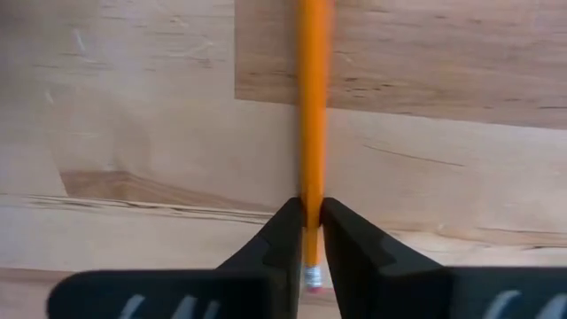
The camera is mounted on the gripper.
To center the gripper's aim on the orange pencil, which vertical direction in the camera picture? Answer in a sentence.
In the gripper's camera frame, the direction toward the orange pencil is up.

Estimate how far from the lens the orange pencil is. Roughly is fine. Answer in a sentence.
Seen from the camera, the orange pencil lies at a depth of 0.08 metres.

